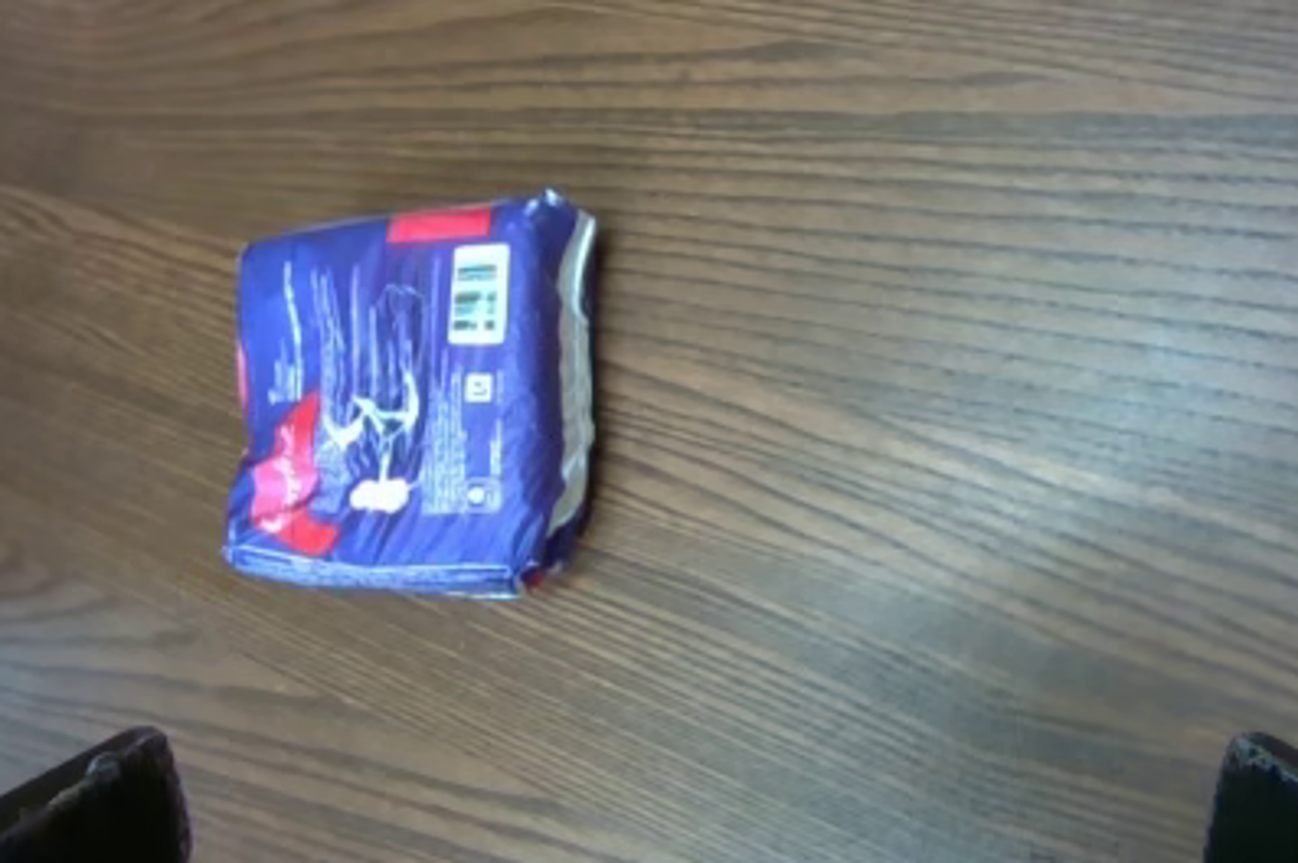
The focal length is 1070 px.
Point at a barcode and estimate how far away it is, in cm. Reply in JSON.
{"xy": [478, 259], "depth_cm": 34.1}
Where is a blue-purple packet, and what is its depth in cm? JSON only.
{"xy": [413, 351], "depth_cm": 34.4}
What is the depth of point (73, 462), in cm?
47.4
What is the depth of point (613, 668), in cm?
37.4
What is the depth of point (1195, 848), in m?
0.306
